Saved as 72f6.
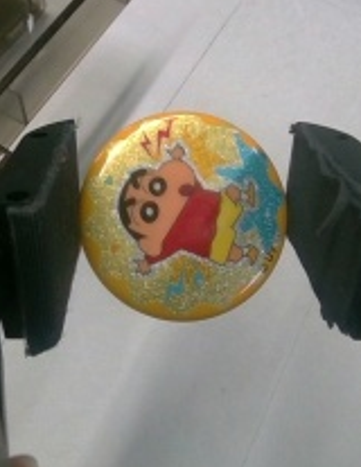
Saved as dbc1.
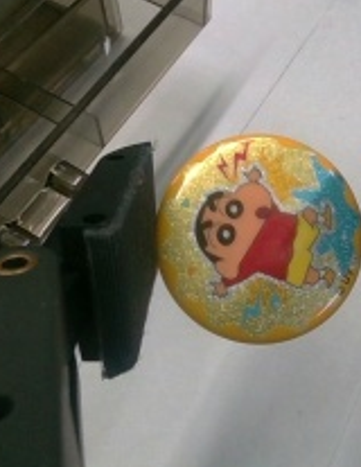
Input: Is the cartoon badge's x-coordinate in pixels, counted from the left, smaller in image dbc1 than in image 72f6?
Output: no
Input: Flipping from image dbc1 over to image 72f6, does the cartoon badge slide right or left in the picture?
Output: left
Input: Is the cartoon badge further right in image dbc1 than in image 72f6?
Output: yes
